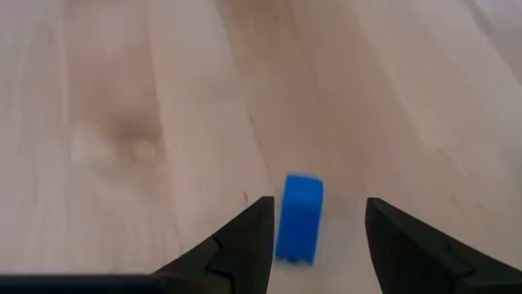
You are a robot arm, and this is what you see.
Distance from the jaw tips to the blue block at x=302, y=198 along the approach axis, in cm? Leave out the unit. 2.7
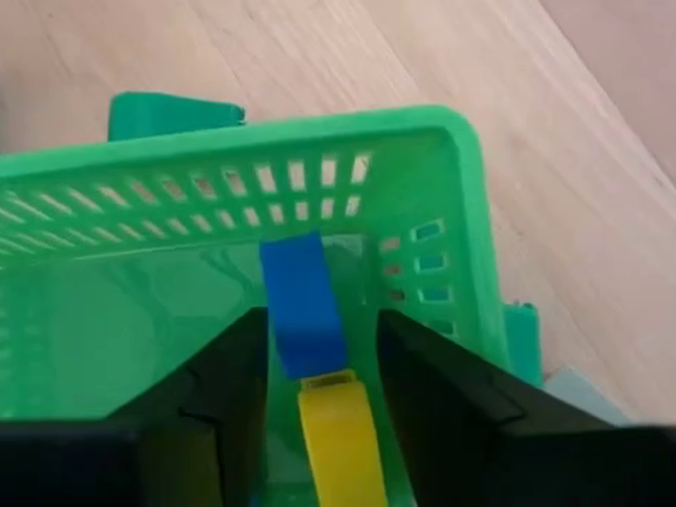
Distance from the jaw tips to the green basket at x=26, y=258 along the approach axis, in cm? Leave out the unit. 3.4
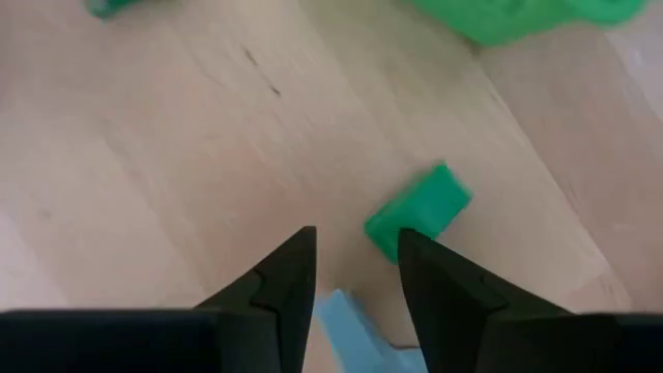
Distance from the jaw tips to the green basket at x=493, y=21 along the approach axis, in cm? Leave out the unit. 2.4
